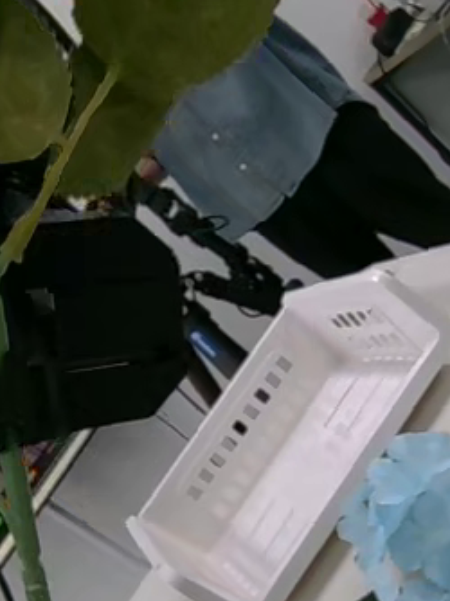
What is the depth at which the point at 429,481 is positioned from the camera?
439 mm

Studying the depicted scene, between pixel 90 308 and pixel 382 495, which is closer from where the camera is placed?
pixel 90 308

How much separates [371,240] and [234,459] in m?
1.027

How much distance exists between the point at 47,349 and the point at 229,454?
70.2 centimetres

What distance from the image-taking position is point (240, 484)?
0.879m

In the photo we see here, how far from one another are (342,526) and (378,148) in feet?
4.335

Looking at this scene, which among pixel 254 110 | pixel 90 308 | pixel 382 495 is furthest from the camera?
pixel 254 110

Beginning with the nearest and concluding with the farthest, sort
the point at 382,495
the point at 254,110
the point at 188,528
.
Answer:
the point at 382,495 → the point at 188,528 → the point at 254,110

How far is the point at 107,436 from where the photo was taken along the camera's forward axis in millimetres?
2354

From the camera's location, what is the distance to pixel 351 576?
0.602 m

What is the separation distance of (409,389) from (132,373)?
1.619 ft

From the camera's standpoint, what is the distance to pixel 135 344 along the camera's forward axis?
22.4cm

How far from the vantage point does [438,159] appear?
2725mm

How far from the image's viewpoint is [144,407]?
0.757 feet

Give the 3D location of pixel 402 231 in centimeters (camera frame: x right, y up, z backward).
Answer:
(41.9, 15.9, -172.3)

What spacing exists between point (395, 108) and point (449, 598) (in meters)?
2.483

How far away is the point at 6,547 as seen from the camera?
192.7cm

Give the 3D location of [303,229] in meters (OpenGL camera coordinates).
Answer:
(0.189, 0.166, -1.760)

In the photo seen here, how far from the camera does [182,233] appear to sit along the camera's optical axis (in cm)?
120.0

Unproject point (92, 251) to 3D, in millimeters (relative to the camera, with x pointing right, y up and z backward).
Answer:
(-39, 14, -213)

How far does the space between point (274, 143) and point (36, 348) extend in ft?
4.958

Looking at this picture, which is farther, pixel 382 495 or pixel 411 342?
pixel 411 342

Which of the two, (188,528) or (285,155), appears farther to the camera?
(285,155)
